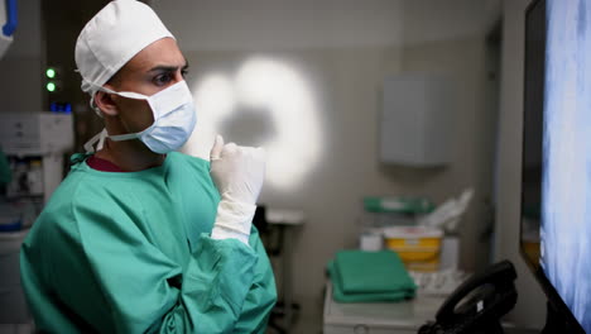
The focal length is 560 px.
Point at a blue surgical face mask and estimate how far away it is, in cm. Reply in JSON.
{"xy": [164, 119], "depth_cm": 87.3}
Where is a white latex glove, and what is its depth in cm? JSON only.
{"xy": [236, 187], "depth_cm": 86.1}
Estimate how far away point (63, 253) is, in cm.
78.9
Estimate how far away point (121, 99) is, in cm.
86.0
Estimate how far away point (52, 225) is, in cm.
79.1
